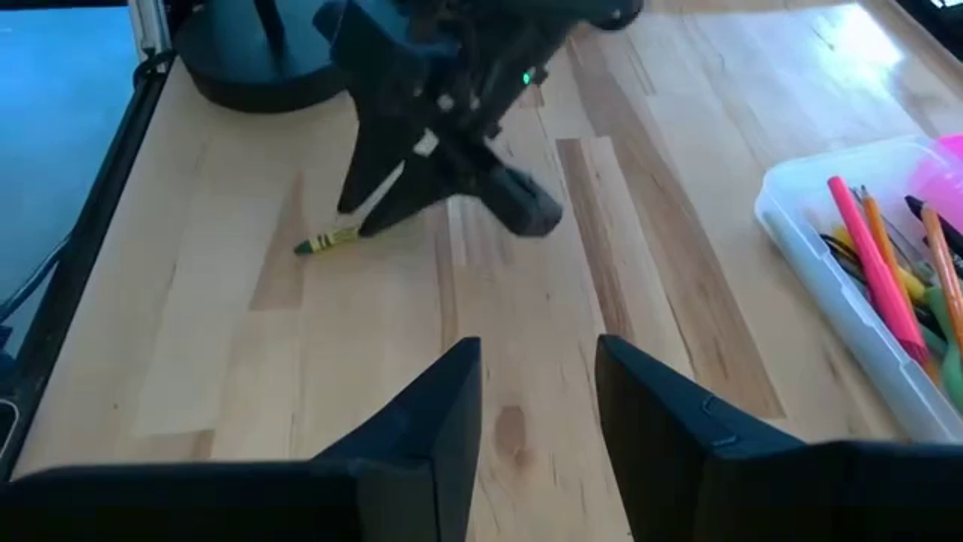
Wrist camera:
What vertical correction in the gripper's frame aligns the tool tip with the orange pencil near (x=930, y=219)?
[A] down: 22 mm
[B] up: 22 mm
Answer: [A]
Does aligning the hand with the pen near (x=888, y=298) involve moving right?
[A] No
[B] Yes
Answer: [B]
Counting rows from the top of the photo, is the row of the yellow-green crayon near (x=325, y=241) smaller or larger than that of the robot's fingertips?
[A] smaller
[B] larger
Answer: [A]
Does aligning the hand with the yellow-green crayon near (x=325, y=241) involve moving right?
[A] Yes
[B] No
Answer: [B]
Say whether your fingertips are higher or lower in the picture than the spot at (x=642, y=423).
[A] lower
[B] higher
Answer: [B]
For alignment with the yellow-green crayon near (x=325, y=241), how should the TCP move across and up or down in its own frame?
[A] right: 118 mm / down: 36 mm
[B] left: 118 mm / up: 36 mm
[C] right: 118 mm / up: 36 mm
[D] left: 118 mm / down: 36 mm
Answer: [D]
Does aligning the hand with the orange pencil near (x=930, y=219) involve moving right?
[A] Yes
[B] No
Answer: [A]
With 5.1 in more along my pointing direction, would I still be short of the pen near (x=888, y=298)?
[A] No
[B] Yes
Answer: [B]
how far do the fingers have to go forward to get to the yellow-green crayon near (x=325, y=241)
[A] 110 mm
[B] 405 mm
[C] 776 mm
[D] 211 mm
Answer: [D]
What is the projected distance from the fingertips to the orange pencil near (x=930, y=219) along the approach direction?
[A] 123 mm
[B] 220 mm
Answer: [B]
